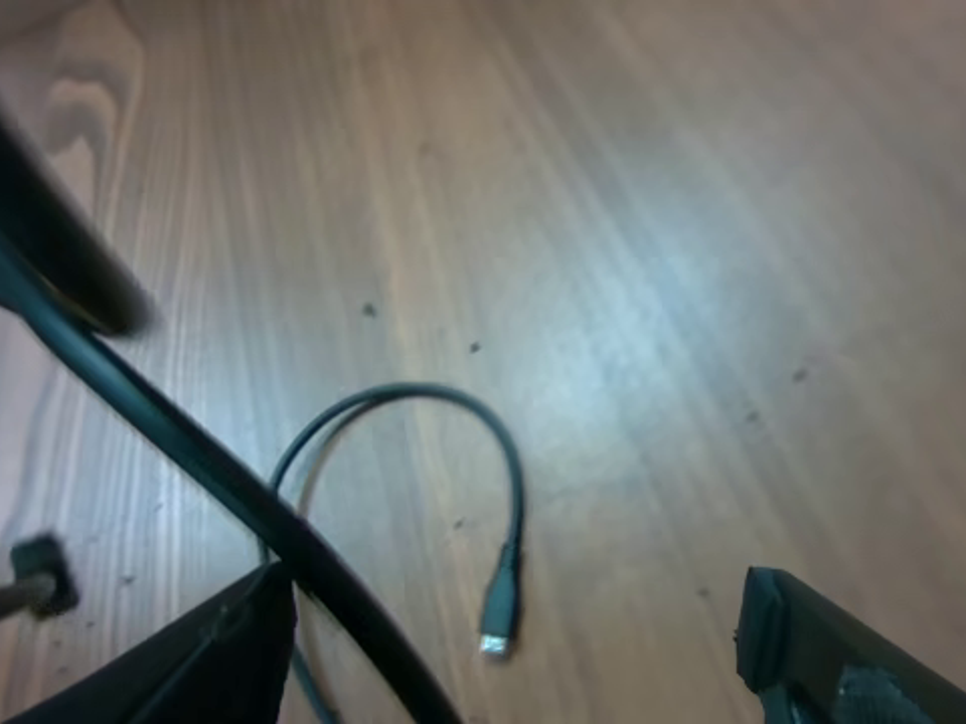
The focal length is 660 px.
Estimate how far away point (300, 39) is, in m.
0.510
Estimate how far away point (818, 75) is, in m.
0.368
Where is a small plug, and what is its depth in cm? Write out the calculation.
Position in the image: (500, 620)
Edge pixels: (492, 657), (514, 548)
Size in pixels = √((514 − 492)² + (657 − 548)²) = 111 px
Actual size ≈ 4.5 cm
Distance from the camera = focal length × actual size ÷ size in pixels = 660 × 4.5 ÷ 111 = 26.8 cm
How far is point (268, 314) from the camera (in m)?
0.391
